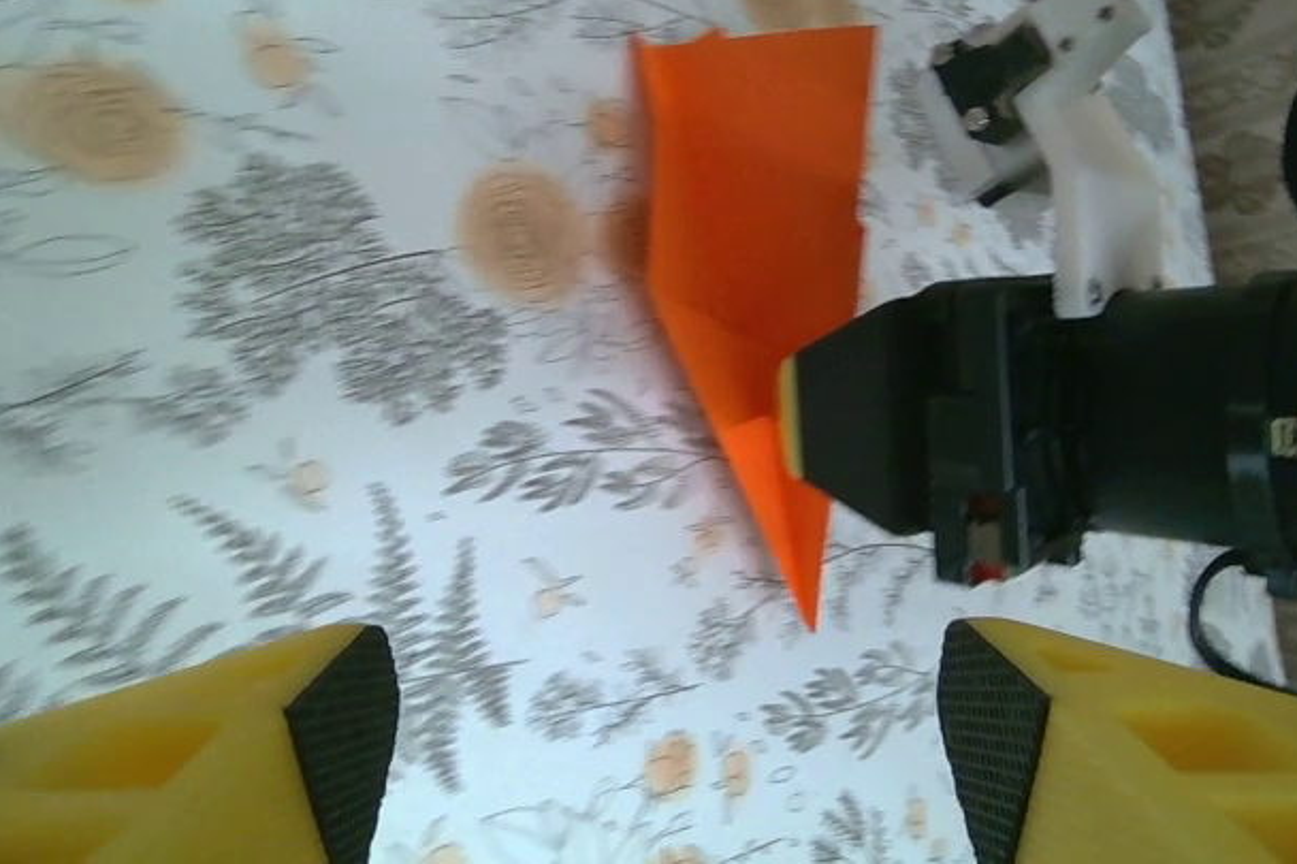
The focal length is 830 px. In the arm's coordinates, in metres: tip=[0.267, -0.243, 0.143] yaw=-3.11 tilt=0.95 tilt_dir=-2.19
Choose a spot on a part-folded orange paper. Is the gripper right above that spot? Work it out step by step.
Part-folded orange paper: at (756, 118)
Spot straight below the gripper: (303, 614)
Gap right in the image ≈ 0.124 m
Gap up in the image ≈ 0.156 m
Image right, in the arm's axes = (cos(yaw), sin(yaw)) = (cos(-3.11), sin(-3.11)) = (-1.000, -0.032)
Image up, in the arm's axes = (-sin(yaw), cos(yaw)) = (0.032, -1.000)
Move = gap right * image right + gap up * image up = 0.124 * (-1.000, -0.032) + 0.156 * (0.032, -1.000) = (-0.119, -0.160) m
New position = tip + move = (0.267, -0.243) + (-0.119, -0.160) = (0.148, -0.403) m
Length of the move = sqrt((-0.119)^2 + (-0.160)^2) = 0.199 m
Lined up (within 0.02 m)? 0.199 >= 0.02, so no
